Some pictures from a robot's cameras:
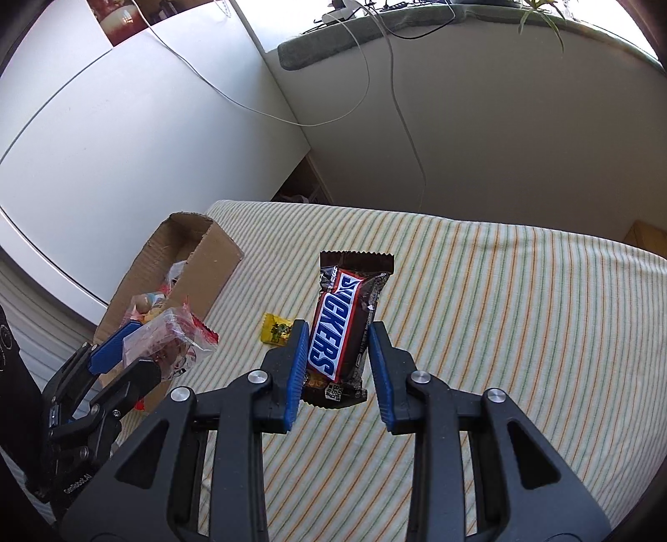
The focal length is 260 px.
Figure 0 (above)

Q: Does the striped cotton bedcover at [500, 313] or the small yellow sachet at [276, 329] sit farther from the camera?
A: the small yellow sachet
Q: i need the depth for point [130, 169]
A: approx. 30.4 cm
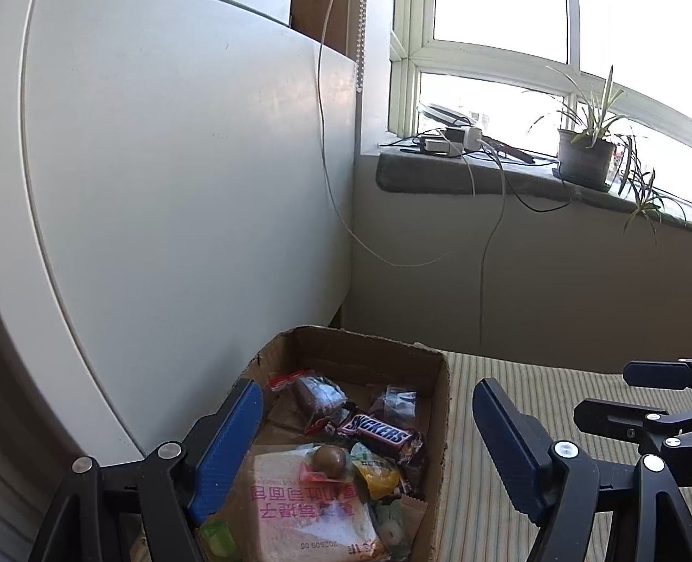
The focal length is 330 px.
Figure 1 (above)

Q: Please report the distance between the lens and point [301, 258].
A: approx. 48.3 cm
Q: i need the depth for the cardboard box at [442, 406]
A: approx. 25.2 cm
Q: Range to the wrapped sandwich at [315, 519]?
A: approx. 17.3 cm
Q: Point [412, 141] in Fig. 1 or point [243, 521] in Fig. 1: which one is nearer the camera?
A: point [243, 521] in Fig. 1
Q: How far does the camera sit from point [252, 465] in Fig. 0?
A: approx. 4.4 cm
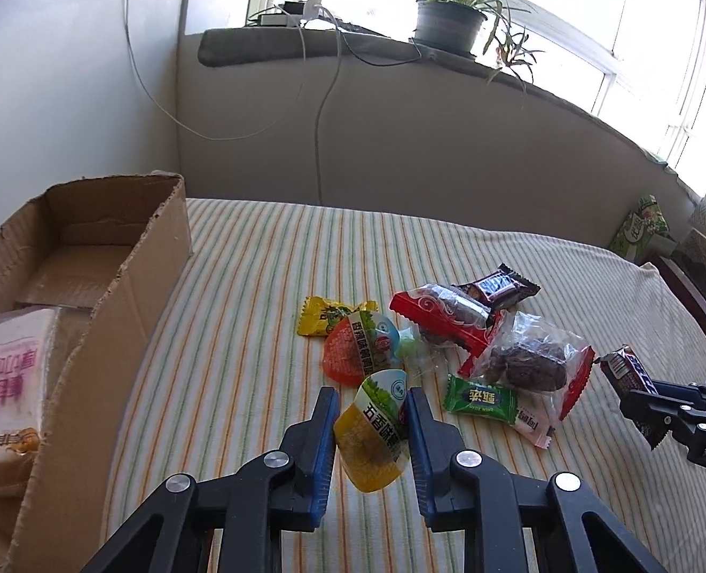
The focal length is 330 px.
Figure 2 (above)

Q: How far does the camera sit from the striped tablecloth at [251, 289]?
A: approx. 21.4 cm
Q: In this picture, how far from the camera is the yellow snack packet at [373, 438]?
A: approx. 9.8 cm
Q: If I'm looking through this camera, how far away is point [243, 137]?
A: approx. 56.5 cm
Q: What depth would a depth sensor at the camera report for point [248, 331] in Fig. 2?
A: approx. 18.8 cm
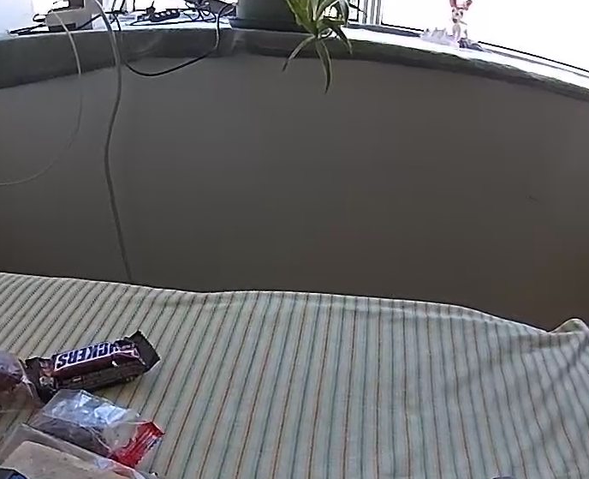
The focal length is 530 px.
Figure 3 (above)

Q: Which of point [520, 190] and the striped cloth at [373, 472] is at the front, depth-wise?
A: the striped cloth at [373, 472]
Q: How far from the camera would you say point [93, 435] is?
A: approx. 23.2 cm
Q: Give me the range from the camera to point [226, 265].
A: approx. 77.5 cm
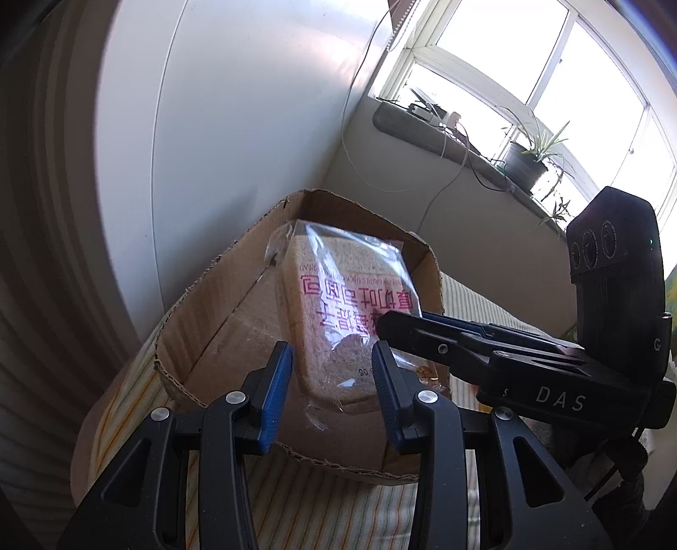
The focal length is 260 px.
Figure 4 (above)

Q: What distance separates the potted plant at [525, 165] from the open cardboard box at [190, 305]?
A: approx. 82.3 cm
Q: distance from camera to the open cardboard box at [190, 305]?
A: approx. 13.2 cm
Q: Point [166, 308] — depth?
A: approx. 18.3 cm
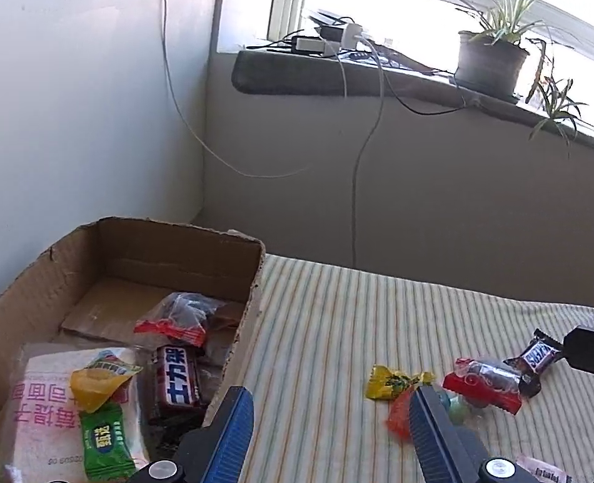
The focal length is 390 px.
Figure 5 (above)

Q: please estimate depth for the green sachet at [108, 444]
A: approx. 14.4 cm
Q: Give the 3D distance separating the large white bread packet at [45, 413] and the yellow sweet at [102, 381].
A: approx. 3.9 cm
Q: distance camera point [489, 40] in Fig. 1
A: approx. 100.7 cm
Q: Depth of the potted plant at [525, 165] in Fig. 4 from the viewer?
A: approx. 53.8 cm
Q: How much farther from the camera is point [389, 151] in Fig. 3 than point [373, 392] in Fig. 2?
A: 60.8 cm
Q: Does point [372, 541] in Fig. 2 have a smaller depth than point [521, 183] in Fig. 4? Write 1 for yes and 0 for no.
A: 1
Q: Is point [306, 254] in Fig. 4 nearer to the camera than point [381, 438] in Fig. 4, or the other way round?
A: point [306, 254] in Fig. 4
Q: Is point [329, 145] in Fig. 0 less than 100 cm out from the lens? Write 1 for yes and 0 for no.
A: 1
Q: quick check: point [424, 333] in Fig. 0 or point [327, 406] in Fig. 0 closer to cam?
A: point [327, 406] in Fig. 0
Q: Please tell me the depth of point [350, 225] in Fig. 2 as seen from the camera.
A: approx. 29.0 cm
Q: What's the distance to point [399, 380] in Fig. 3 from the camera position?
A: approx. 33.1 cm
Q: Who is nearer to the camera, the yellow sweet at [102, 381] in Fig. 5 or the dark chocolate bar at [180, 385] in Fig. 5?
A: the yellow sweet
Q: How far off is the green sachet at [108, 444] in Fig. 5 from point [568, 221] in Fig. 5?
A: approx. 83.7 cm
